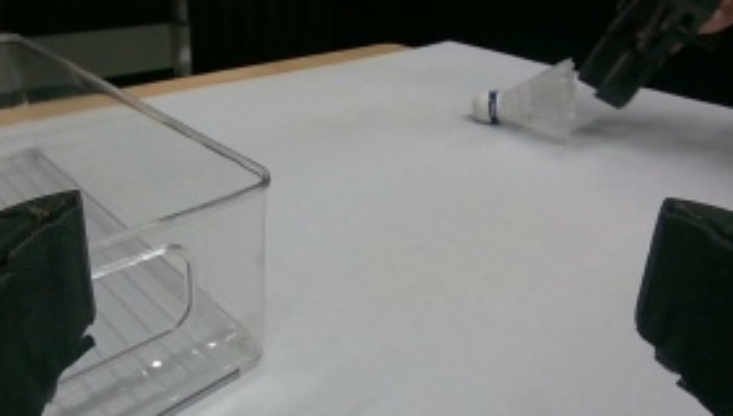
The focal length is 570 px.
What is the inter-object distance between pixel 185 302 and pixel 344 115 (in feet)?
1.053

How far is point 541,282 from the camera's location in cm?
28.5

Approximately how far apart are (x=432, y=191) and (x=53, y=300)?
30.0 centimetres

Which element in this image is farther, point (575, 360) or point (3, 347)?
point (575, 360)

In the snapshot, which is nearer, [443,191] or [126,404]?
[126,404]

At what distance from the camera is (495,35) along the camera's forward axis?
42.21 inches

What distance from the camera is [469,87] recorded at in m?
0.573

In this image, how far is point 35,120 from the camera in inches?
13.24

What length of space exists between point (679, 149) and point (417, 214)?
0.852ft

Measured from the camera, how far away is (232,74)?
2.005 feet

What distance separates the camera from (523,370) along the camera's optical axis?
9.02 inches

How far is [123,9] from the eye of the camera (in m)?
1.746

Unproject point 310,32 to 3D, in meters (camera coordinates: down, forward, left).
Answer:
(-0.655, 2.081, 0.211)

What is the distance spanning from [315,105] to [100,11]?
1554mm

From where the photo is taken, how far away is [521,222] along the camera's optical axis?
0.336 meters

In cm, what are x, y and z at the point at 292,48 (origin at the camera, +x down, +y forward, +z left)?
(-59.6, 207.3, 27.8)

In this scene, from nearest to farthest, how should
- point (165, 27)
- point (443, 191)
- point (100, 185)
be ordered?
point (100, 185) → point (443, 191) → point (165, 27)
